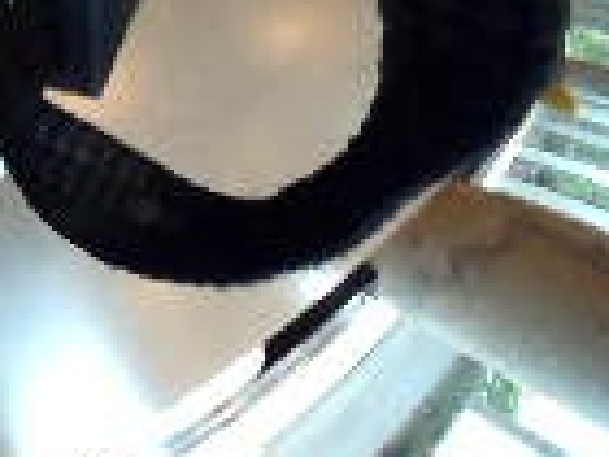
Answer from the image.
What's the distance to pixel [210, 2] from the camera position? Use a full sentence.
The z-distance from the camera to pixel [210, 2] is 7.5 inches.

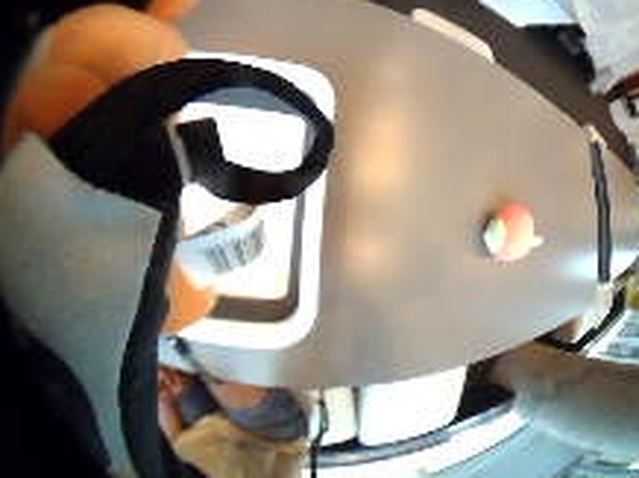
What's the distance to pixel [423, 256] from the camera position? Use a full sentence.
The z-distance from the camera to pixel [423, 256] is 16.4 inches.

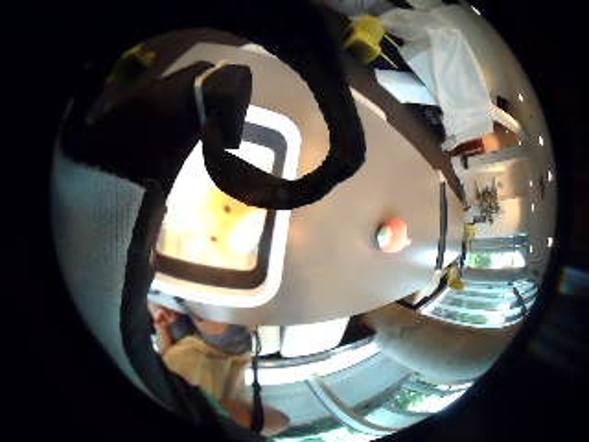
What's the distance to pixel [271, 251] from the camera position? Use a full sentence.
The z-distance from the camera to pixel [271, 251] is 10.3 inches.

